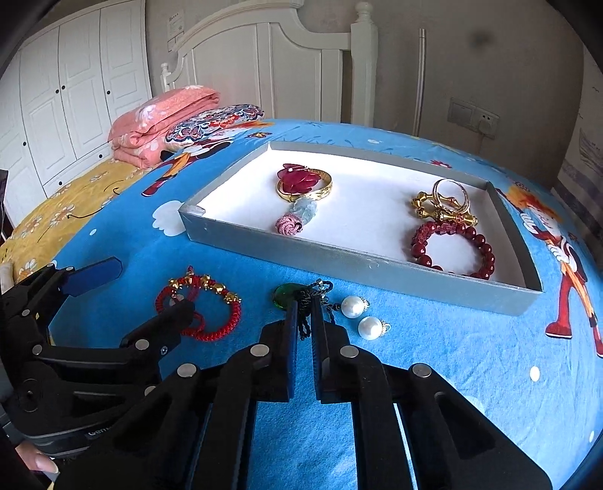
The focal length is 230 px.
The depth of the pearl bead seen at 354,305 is 13 centimeters.
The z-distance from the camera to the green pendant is 15 centimeters.
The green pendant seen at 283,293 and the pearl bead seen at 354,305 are 5 centimeters apart.
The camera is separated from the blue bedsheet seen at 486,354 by 11 centimeters.
